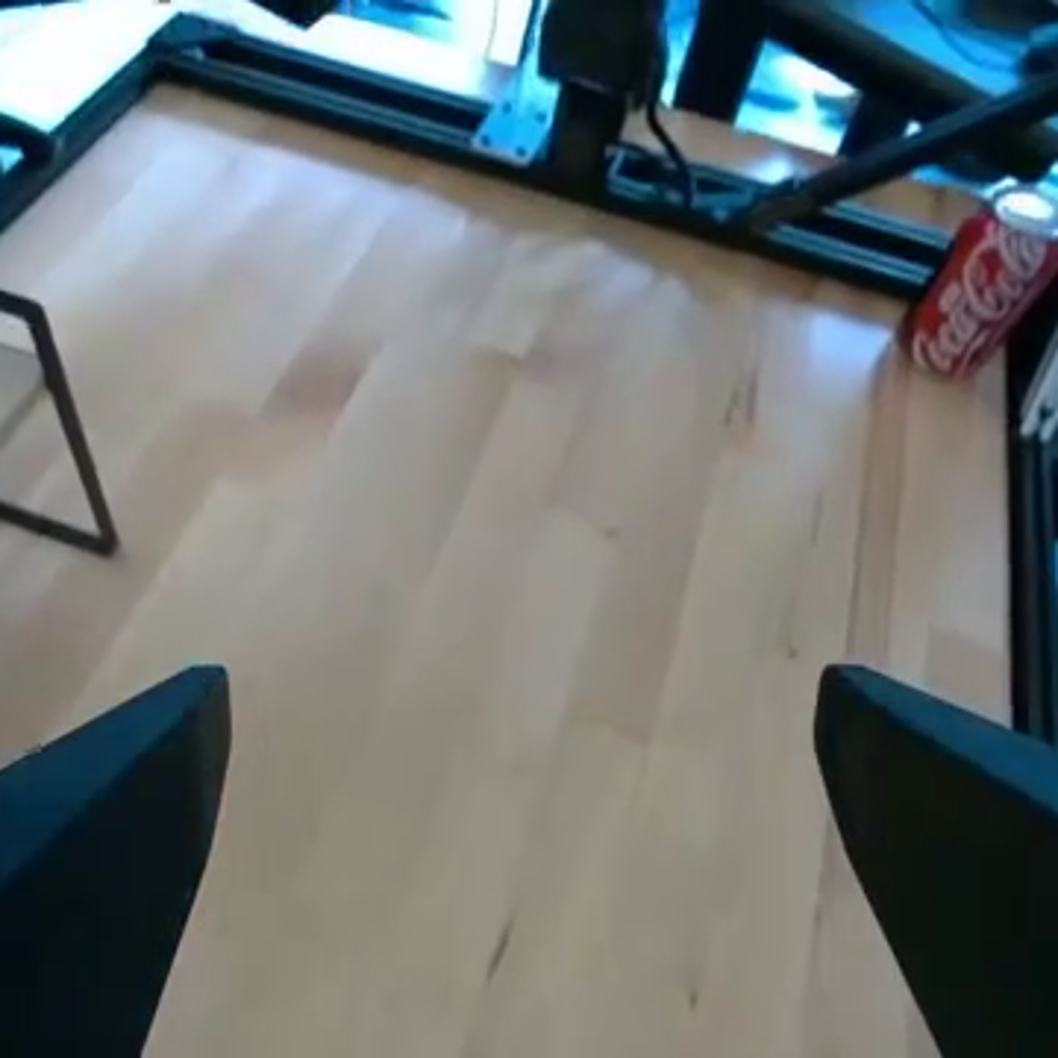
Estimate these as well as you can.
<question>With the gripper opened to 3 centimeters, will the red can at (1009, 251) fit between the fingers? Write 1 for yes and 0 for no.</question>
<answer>0</answer>
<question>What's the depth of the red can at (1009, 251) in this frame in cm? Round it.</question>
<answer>around 60 centimeters</answer>
